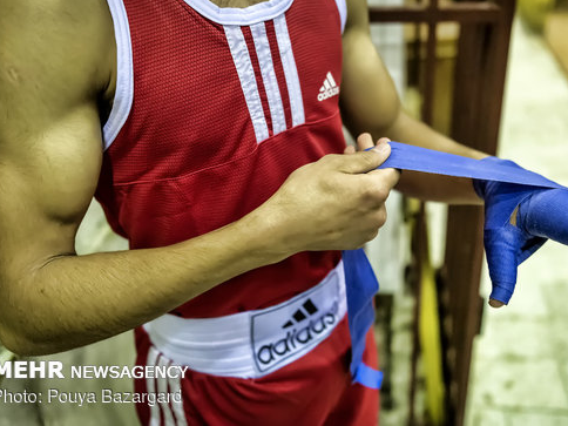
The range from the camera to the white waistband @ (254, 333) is 862 mm.
